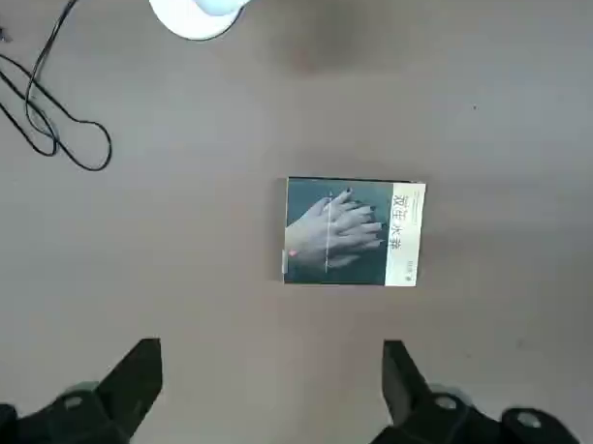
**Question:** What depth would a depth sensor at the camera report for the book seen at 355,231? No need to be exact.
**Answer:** 578 mm

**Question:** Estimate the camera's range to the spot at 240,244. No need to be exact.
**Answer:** 611 mm

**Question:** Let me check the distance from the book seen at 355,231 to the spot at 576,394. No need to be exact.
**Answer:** 481 mm

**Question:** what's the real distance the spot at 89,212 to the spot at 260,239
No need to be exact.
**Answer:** 282 mm

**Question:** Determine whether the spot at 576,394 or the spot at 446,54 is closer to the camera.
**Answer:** the spot at 446,54

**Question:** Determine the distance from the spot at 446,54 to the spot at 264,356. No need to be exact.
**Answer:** 558 mm

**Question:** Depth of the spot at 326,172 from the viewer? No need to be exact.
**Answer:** 588 mm

